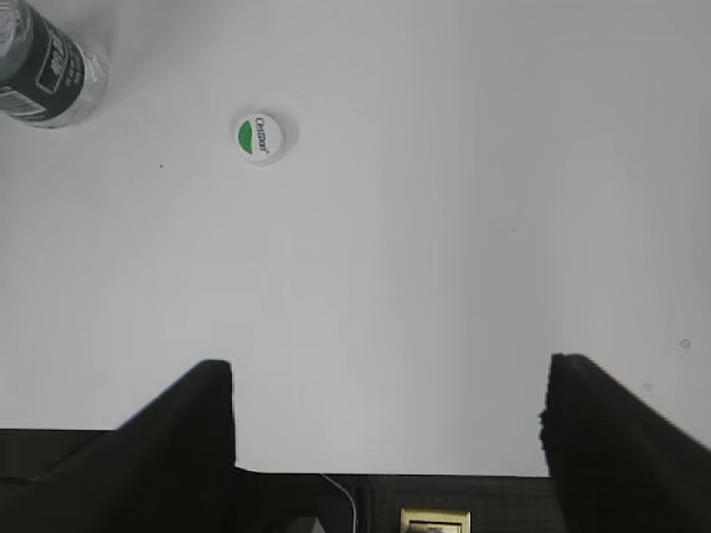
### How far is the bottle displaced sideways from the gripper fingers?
left by 18.4 centimeters

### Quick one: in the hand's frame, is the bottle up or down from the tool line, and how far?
up by 3.1 centimeters

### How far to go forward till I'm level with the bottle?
approximately 26.1 centimeters

